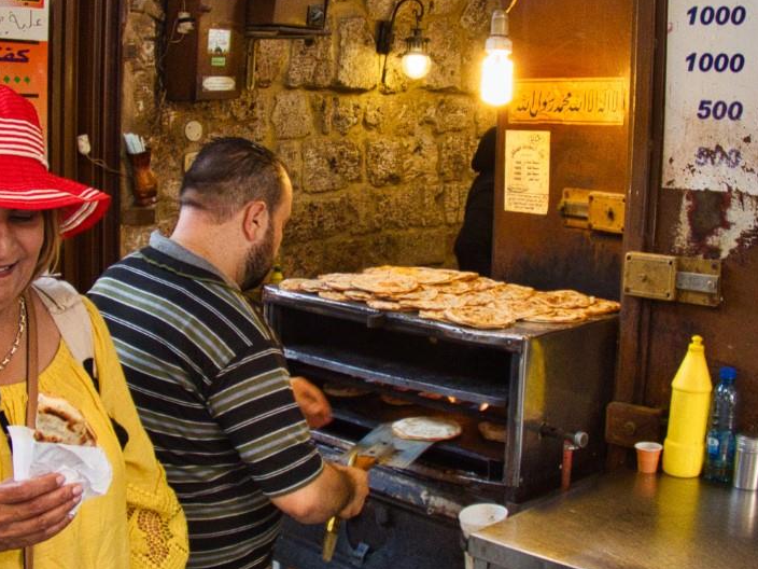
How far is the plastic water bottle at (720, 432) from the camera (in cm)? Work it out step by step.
Edges: (729, 365), (717, 484)
Actual size ≈ 35.4 cm
Size in the image = √((729 − 717)² + (484 − 365)²) = 120 px
Focal length ≈ 1070 px
Distance from the camera = focal length × actual size / size in the image = 1070 × 35.4 / 120 = 315.6 cm
